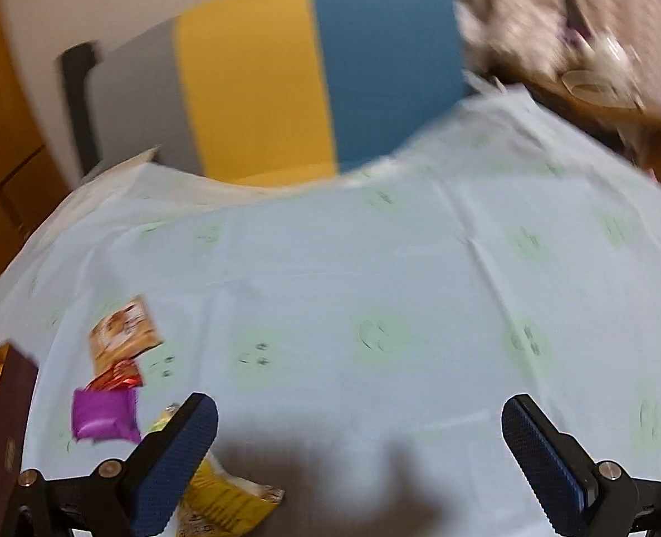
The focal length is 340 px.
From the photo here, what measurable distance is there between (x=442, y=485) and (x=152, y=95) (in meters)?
1.073

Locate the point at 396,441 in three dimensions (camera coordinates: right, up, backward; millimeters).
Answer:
(41, -112, -199)

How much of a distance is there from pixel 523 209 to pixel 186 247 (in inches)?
15.86

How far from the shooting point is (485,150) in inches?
23.14

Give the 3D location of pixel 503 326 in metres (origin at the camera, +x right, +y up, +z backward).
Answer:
(0.138, -0.045, -0.246)

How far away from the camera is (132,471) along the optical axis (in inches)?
2.41

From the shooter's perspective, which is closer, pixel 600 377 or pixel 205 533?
pixel 205 533

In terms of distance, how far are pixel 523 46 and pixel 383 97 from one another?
18.84 inches

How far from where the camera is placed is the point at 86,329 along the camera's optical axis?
32.8cm

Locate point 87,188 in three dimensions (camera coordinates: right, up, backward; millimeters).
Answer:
(-679, 233, -758)

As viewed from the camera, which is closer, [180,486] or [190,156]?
[180,486]

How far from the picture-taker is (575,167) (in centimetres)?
39.9

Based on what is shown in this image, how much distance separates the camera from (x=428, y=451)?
190 mm

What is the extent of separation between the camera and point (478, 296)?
0.894 ft

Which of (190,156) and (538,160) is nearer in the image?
(538,160)

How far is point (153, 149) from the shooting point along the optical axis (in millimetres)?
839

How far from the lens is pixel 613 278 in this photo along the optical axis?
0.251 m

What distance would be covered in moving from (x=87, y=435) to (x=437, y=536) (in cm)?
26.6

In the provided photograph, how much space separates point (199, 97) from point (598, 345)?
39.05 inches

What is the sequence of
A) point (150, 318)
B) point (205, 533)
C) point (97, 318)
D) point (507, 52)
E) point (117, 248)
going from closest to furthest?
1. point (205, 533)
2. point (150, 318)
3. point (97, 318)
4. point (117, 248)
5. point (507, 52)

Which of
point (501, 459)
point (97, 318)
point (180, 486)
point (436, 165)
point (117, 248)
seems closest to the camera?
point (180, 486)

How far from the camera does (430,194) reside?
38.8cm

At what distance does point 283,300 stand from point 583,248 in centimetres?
31.1
